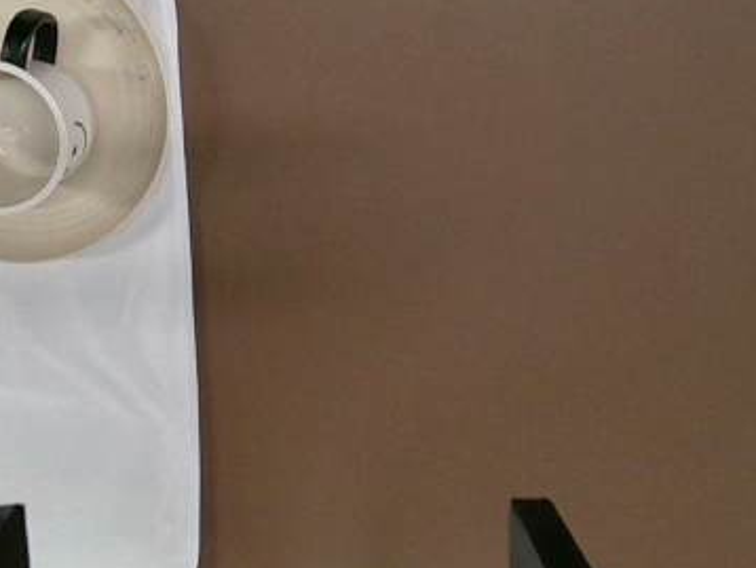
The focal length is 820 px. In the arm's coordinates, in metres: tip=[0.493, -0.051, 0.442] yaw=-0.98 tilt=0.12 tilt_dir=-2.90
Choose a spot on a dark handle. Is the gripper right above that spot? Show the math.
Dark handle: pixel (30, 36)
Going straight down, the gripper lands at: (328, 158)
Error right in the image ≈ -0.184 m
Error up in the image ≈ 0.091 m
Image right, in the arm's axes = (cos(yaw), sin(yaw)) = (cos(-0.98), sin(-0.98)) = (0.557, -0.830)
Image up, in the arm's axes = (-sin(yaw), cos(yaw)) = (0.830, 0.557)
Move = error right * image right + error up * image up = -0.184 * (0.557, -0.830) + 0.091 * (0.830, 0.557) = (-0.027, 0.203) m
New position = tip + move = (0.493, -0.051) + (-0.027, 0.203) = (0.466, 0.152) m
Length of the move = sqrt((-0.027)^2 + 0.203^2) = 0.205 m
Lined up (within 0.02 m)? 0.205 >= 0.02, so no
